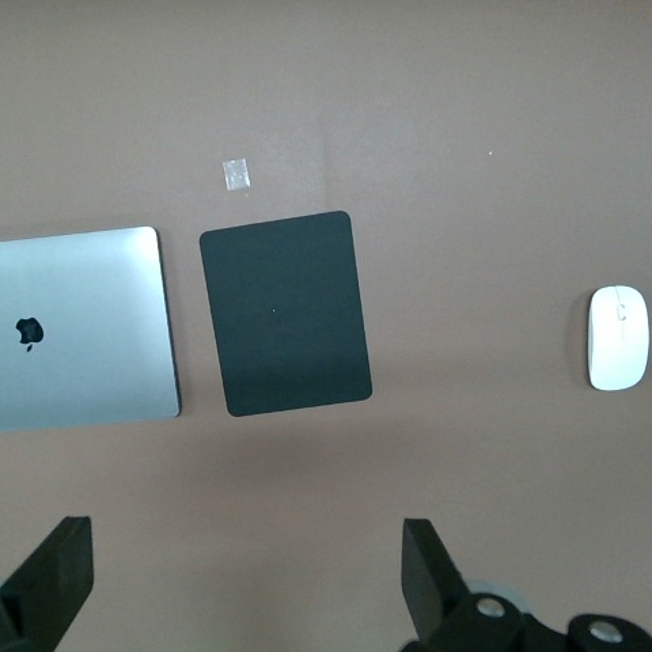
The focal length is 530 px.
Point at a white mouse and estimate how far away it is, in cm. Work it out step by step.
Position in the image: (620, 313)
Edges: (618, 285), (618, 389)
Apparent size = 389 - 285 = 104 px
Actual size ≈ 11.2 cm
Distance from the camera = focal length · actual size / apparent size = 530 · 11.2 / 104 = 57.1 cm
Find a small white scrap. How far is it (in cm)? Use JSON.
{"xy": [237, 173], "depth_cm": 56.0}
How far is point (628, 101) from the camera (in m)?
0.53
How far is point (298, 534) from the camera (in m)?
0.62
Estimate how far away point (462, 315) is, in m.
0.57
